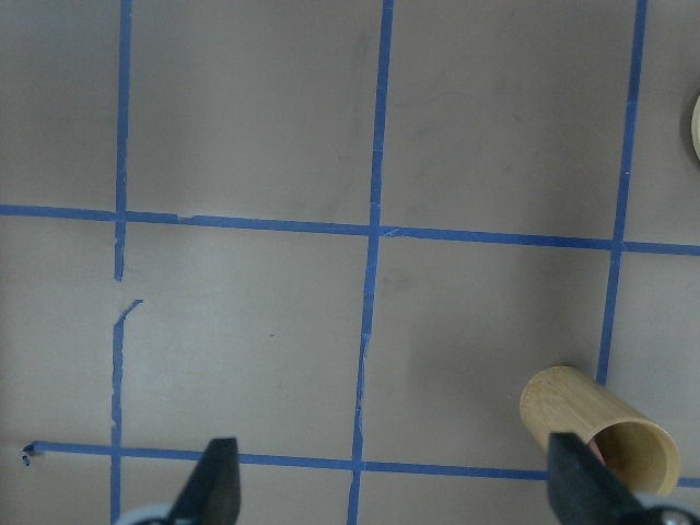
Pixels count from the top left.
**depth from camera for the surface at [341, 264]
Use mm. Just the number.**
496

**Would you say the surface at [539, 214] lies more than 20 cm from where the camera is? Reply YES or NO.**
YES.

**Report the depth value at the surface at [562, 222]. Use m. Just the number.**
0.492

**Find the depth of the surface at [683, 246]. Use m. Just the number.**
0.495

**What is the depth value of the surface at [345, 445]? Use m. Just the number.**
0.516

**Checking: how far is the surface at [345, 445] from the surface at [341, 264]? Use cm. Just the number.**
18.5

